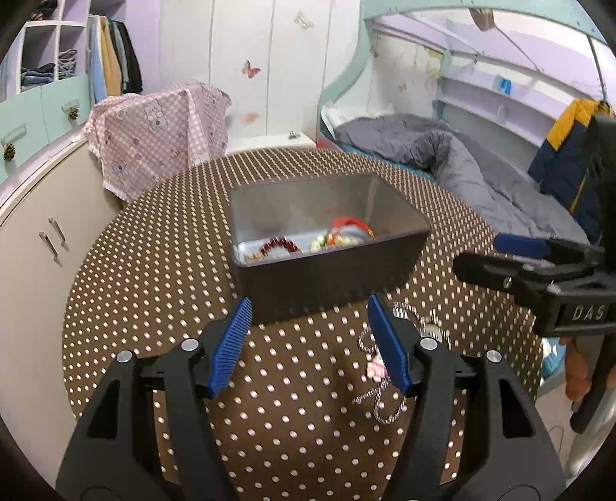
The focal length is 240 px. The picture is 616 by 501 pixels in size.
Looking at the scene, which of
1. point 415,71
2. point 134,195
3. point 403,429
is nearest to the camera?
point 403,429

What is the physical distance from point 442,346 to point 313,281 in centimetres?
9.1

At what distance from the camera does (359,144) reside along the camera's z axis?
1254mm

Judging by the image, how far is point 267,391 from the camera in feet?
0.417

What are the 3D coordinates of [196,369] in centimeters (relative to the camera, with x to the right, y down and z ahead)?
(-3.7, 4.3, 6.3)

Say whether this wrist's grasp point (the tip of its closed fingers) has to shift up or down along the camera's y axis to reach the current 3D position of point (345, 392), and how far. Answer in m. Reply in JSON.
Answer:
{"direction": "down", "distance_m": 0.064}

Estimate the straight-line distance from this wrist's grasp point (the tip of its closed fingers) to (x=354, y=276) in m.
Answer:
0.043

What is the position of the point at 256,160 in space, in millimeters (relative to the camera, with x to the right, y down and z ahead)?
(-91, -136, 393)

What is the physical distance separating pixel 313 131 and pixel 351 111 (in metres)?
0.326

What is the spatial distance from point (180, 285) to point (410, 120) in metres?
1.639

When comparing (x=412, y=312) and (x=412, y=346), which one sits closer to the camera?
(x=412, y=346)

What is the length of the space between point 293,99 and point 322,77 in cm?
26.7

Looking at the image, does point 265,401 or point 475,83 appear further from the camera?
point 475,83

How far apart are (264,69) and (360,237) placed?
5.003 ft

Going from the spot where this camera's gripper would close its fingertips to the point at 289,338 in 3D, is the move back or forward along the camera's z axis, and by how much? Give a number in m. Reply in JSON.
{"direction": "forward", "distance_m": 0.028}

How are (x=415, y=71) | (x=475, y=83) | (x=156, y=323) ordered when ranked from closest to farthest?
1. (x=156, y=323)
2. (x=475, y=83)
3. (x=415, y=71)

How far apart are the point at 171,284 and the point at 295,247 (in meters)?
0.121

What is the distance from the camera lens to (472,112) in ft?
4.393

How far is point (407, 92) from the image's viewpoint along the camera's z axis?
1.574m

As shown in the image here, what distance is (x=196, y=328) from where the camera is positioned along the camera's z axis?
0.514 ft

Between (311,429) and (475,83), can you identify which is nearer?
(311,429)

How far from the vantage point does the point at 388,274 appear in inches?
6.82

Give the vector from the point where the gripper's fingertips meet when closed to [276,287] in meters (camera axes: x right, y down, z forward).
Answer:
(-0.019, -0.006, 0.011)

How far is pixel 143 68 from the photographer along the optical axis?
34.62 inches

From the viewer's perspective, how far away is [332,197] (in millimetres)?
224

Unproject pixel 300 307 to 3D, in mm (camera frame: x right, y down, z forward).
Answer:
(-6, 48, 163)

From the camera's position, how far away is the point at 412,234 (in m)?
0.151
